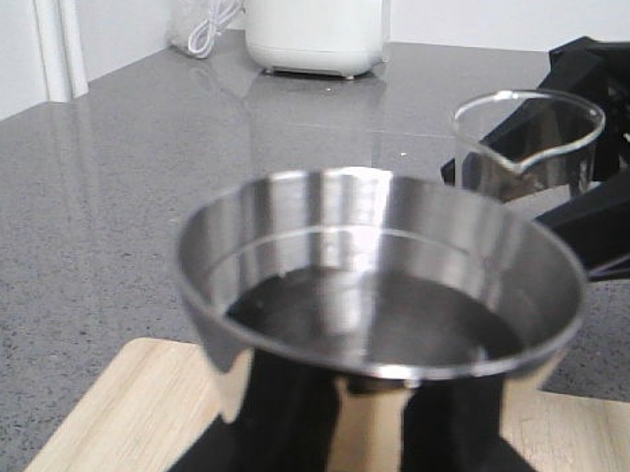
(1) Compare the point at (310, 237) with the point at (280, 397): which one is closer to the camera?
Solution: the point at (280, 397)
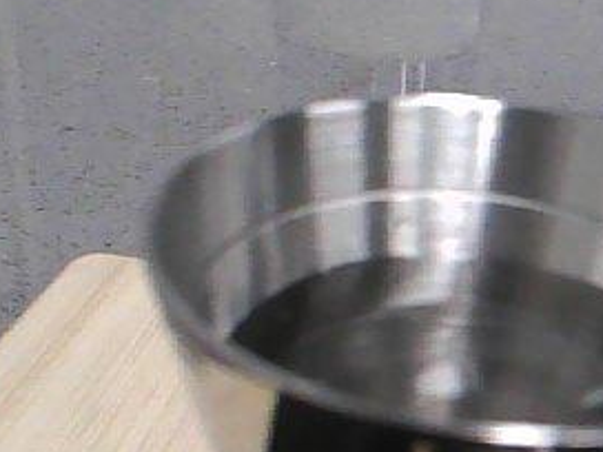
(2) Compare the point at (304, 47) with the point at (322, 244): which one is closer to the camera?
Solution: the point at (322, 244)
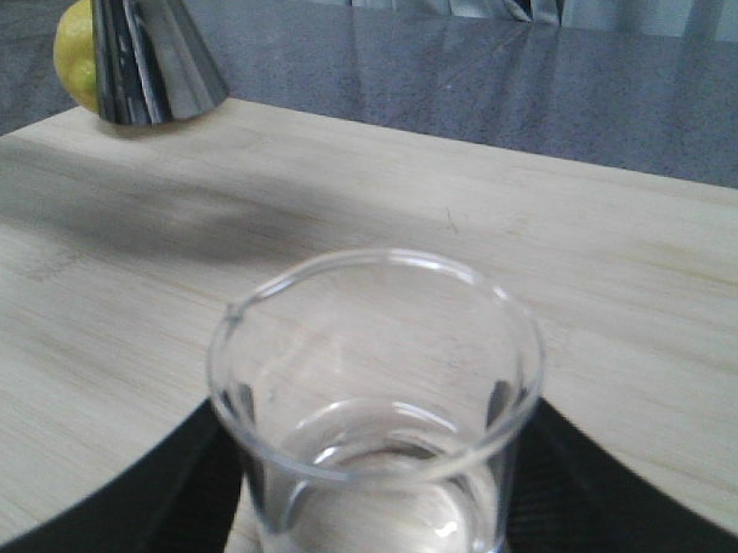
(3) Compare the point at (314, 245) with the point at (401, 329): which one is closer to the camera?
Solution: the point at (401, 329)
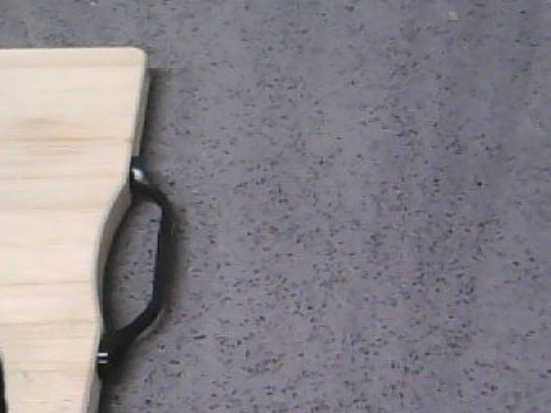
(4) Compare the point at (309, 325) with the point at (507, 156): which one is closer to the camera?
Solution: the point at (309, 325)
